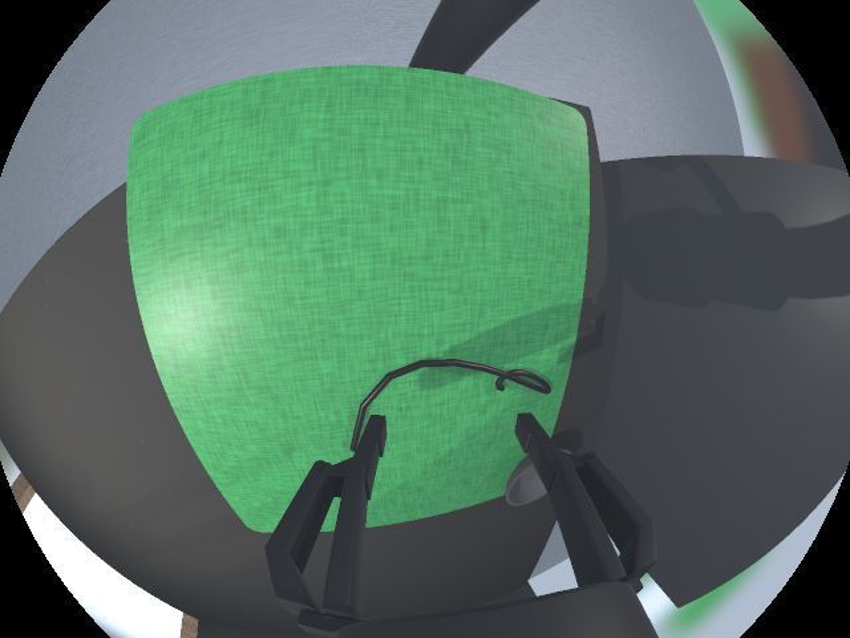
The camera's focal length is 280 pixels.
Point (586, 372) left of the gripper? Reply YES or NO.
NO.
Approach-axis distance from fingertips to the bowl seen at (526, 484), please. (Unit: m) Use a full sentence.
The approach depth from the fingertips to the bowl seen at (526, 484) is about 0.082m.
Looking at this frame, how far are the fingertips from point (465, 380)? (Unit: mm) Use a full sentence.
From the fingertips, the distance to point (465, 380) comes to 51mm.
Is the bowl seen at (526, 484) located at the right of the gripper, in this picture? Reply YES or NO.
YES.
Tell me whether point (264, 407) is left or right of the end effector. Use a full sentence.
Compared with the jaws, point (264, 407) is off to the left.
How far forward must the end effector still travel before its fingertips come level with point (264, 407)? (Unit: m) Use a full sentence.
The forward distance from the fingertips along the gripper's axis to point (264, 407) is 0.014m.
